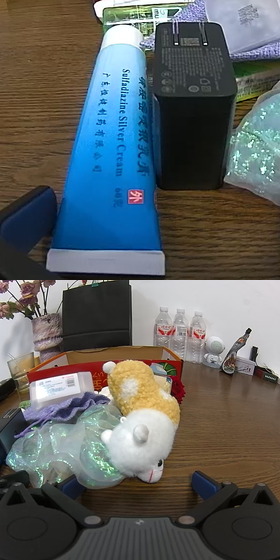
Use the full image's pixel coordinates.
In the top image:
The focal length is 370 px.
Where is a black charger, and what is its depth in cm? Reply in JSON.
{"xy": [195, 111], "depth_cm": 13.3}
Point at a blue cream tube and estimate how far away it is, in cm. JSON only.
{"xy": [113, 150], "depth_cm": 15.8}
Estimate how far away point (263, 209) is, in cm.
15.4
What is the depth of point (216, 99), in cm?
12.9
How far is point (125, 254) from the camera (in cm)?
12.5
